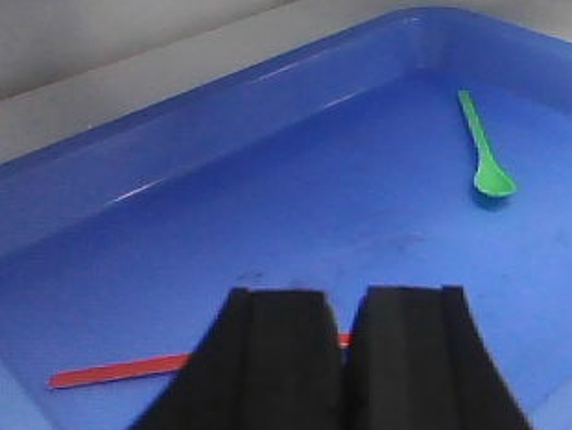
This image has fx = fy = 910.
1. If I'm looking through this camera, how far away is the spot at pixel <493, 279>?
around 35.1 cm
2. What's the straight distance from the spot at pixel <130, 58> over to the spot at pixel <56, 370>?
around 28.8 cm
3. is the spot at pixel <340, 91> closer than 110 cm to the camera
yes
